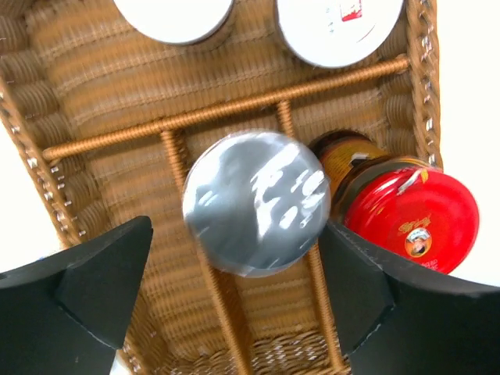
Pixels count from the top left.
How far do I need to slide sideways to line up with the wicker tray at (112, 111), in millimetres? 107 mm left.
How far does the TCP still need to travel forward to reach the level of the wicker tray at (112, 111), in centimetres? 13.2 cm.
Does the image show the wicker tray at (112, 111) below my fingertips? No.
